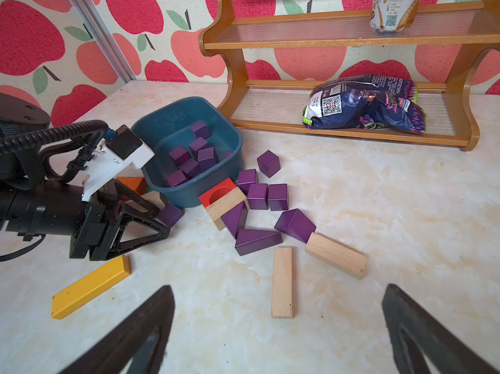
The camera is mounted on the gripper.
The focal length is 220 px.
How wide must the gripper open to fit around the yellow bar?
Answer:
3.3 cm.
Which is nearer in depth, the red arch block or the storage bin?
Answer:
The red arch block.
